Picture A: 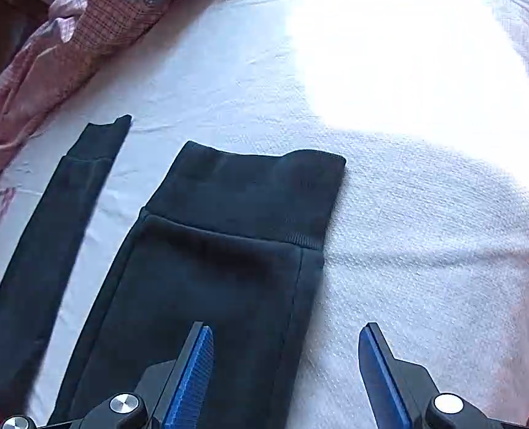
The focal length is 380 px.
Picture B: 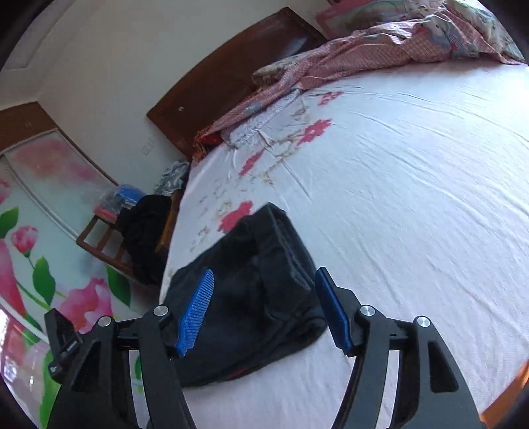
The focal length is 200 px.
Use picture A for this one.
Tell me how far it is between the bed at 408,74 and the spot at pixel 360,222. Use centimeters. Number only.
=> 9.3
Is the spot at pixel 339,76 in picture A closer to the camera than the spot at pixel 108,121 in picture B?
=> yep
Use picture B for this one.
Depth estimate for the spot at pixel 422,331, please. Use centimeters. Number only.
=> 5.4
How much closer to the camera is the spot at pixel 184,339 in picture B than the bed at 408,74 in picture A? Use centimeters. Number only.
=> 12.1
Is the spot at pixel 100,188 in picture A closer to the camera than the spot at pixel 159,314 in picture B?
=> nope
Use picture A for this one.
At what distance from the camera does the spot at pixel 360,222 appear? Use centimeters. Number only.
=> 16.6
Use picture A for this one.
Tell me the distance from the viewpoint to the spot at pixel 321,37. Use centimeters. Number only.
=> 24.2
